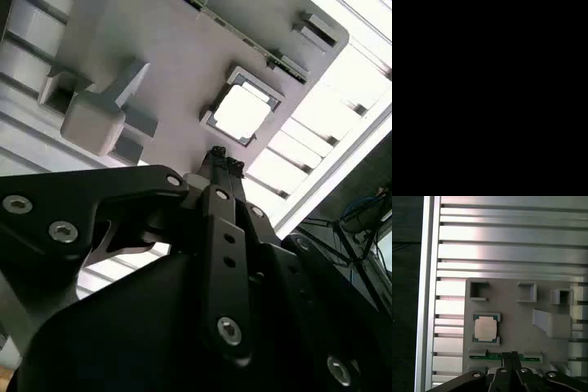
| straight-line distance the large grey plastic plate @ (505, 298) to the grey upright posts @ (552, 324) | 15.2 centimeters |
| d(the spot at pixel (491, 217), the spot at pixel (582, 379)) | 39.5 centimeters |
| line length the small silver square cpu @ (485, 328) to the spot at pixel (426, 258) | 19.4 centimeters |
| the grey upright posts @ (552, 324) depth value | 19.2 centimeters |
| the small silver square cpu @ (485, 328) camera distance | 32.1 centimeters |
